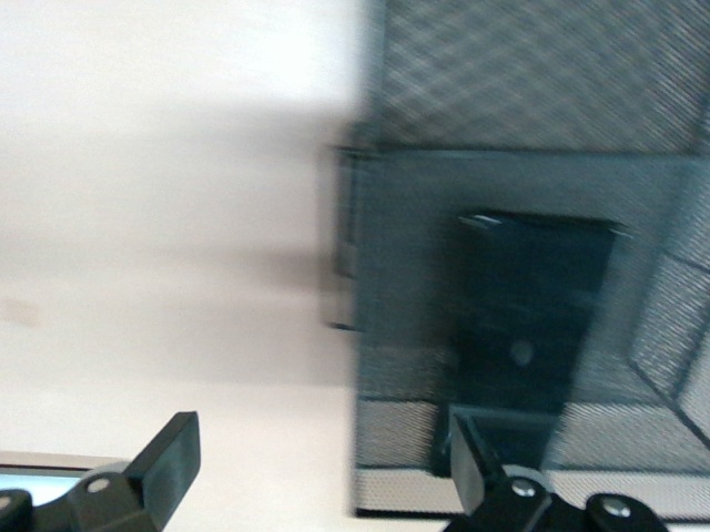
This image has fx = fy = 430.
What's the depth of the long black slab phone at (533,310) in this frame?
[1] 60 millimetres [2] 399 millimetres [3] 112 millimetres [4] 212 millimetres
[4] 212 millimetres
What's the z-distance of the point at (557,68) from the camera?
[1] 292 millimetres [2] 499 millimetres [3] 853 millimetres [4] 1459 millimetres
[1] 292 millimetres
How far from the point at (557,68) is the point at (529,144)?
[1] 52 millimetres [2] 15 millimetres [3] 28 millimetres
[1] 52 millimetres
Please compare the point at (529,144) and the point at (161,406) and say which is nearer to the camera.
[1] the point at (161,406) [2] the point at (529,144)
[2] the point at (529,144)
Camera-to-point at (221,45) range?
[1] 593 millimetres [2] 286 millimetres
[2] 286 millimetres
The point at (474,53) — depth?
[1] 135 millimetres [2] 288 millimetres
[2] 288 millimetres
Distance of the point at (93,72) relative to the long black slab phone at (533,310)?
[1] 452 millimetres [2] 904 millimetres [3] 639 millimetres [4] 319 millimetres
[4] 319 millimetres
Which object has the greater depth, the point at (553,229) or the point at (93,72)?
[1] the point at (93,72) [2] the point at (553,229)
[1] the point at (93,72)
